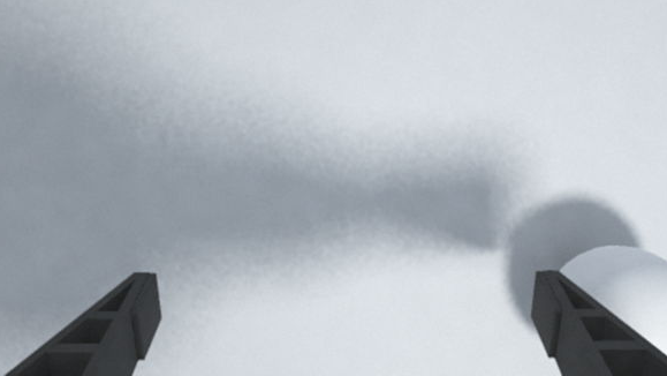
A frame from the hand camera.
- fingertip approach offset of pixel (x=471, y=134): 4 centimeters.
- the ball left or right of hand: Right.
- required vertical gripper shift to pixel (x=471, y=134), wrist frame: 3 centimeters up.
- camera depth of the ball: 15 centimeters.
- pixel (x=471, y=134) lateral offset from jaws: 4 centimeters to the right.
